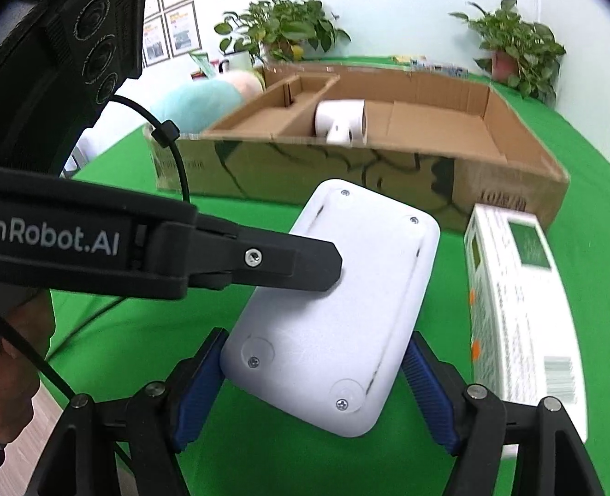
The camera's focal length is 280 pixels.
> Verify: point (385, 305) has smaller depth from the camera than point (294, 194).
Yes.
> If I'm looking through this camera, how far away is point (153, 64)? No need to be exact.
Somewhere near 137 cm.
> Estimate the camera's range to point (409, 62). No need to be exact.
90 cm, roughly.
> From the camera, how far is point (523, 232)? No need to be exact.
17 cm, roughly.
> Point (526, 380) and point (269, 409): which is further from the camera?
Farther: point (269, 409)
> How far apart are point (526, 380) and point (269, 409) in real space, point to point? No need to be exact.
Close to 15 cm.
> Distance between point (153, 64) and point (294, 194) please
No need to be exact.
About 187 cm, straight-line.
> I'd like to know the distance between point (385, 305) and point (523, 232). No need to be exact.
Approximately 15 cm.
